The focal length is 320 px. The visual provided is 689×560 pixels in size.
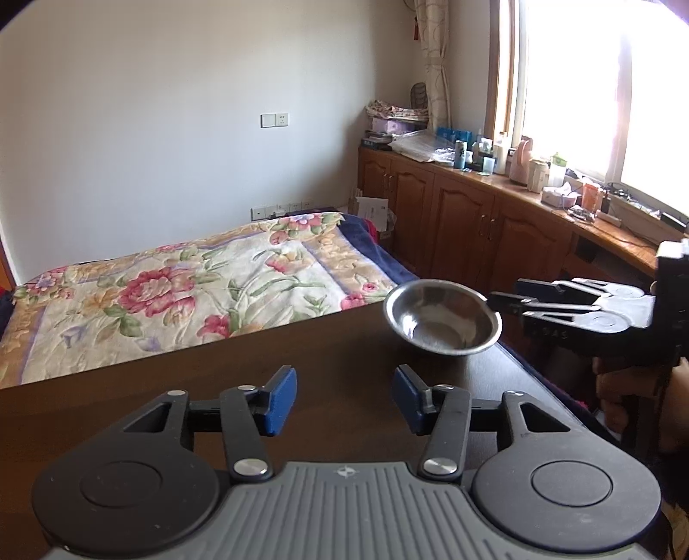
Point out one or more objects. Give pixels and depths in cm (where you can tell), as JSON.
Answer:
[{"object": "bed", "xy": [181, 293], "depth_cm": 84.5}, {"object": "dark wooden bench", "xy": [215, 387]}]

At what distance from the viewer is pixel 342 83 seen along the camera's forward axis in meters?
1.633

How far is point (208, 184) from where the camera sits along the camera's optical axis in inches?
63.47

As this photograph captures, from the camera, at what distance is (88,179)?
1223mm

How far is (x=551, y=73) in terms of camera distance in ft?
3.496

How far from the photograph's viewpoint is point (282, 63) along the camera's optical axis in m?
1.414

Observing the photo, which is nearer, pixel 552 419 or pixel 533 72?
pixel 552 419

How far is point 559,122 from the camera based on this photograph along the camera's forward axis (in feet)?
3.796

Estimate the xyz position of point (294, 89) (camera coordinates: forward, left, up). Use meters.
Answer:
(1.537, 0.322, 1.221)

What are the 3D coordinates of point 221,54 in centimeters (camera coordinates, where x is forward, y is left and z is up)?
(124.1, 69.0, 132.9)

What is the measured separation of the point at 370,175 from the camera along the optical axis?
1.886 m

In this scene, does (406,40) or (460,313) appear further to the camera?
(406,40)

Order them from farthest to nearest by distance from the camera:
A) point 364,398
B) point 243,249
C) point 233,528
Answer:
point 243,249
point 364,398
point 233,528

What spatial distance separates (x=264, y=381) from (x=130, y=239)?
1.772 m

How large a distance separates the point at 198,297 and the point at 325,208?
134.8 centimetres

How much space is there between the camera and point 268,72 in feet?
4.640

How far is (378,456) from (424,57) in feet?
6.610

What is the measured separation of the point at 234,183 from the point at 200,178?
0.207 m
